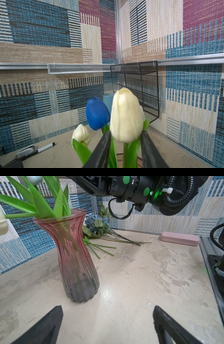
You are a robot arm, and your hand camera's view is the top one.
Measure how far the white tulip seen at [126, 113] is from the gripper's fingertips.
Estimated at 2.7 centimeters.
